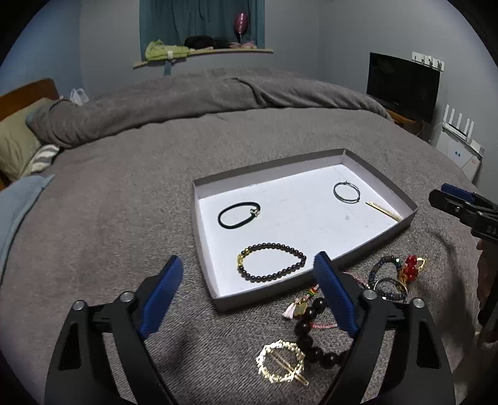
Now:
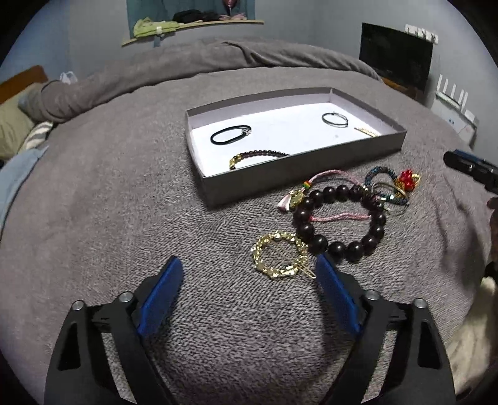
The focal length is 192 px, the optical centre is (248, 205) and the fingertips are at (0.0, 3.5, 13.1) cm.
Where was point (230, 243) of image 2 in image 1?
[237, 348]
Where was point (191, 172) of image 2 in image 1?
[199, 263]
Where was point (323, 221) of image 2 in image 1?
[322, 328]
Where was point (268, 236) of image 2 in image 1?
[272, 344]
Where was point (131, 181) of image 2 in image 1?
[138, 259]
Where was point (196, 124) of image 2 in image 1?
[203, 194]
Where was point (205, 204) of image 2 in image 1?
[214, 307]
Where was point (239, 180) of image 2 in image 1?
[247, 296]
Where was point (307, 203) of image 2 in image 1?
[310, 314]
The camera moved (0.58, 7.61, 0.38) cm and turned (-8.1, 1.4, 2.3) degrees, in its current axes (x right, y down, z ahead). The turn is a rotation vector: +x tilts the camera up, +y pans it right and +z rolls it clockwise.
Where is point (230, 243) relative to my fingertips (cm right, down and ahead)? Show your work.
In image 1: (237, 348)
Lens distortion: too large to triangulate
Depth by eye ≈ 14.3 cm
Right of the camera = (x − centre x) × depth / focal length = (230 − 248) × 14.3 / 192 = -1.3 cm
Down from the camera = (y − centre y) × depth / focal length = (243 − 205) × 14.3 / 192 = 2.8 cm
From the fingertips = (right, down, depth) − fingertips = (-1.3, 2.8, 14.3) − (0.0, 3.5, 13.1) = (-1.3, -0.7, 1.2) cm
Between the fingers? maybe
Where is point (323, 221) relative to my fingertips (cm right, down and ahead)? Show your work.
In image 1: (322, 328)
Lens distortion: too large to triangulate
Depth by eye ≈ 15.3 cm
Right of the camera ≈ 6.3 cm
Down from the camera ≈ 1.3 cm
From the fingertips = (right, down, depth) − fingertips = (6.3, 1.3, 15.3) − (0.0, 3.5, 13.1) = (6.3, -2.2, 2.2) cm
Between the fingers? no
